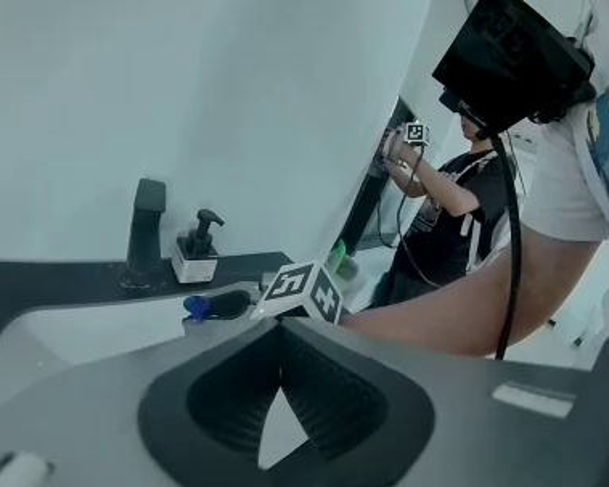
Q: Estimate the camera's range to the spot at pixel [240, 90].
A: 37.4 cm
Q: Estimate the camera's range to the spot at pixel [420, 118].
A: 151.0 cm
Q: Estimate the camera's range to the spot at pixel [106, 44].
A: 19.4 cm
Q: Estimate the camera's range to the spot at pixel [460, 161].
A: 94.8 cm
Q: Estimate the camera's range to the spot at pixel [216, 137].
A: 39.6 cm
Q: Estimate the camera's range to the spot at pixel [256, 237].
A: 61.7 cm
